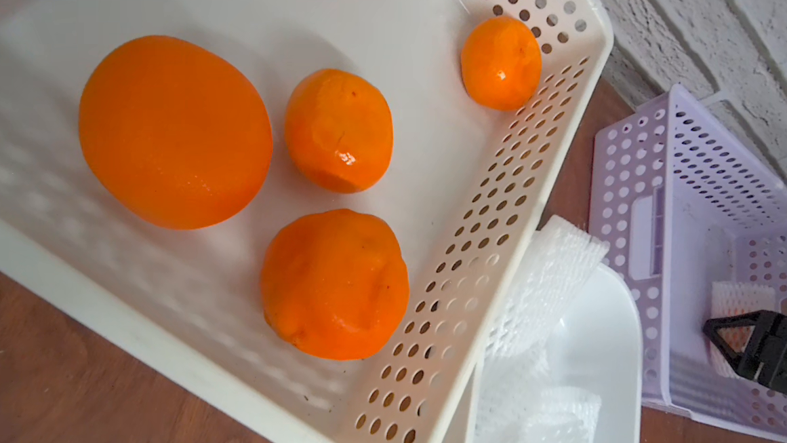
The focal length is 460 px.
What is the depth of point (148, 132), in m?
0.180
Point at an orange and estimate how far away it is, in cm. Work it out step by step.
Location: (177, 144)
Endpoints: (112, 194), (237, 70)
Apparent size = sqrt((237 - 112)^2 + (194 - 70)^2) = 176 px
Physical size: about 7.3 cm
Distance from the camera = focal length * physical size / apparent size = 460 * 7.3 / 176 = 19.1 cm
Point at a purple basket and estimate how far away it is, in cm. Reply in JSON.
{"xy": [697, 217], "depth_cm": 54.8}
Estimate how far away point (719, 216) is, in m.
0.560
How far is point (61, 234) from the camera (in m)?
0.205
